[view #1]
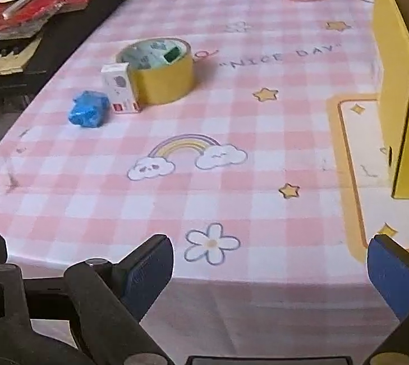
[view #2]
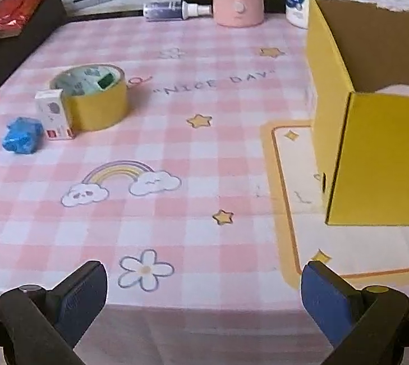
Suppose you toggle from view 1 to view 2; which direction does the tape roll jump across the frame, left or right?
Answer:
Left.
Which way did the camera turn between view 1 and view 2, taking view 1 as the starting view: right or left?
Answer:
Right.
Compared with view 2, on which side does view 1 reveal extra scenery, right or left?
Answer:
Left.
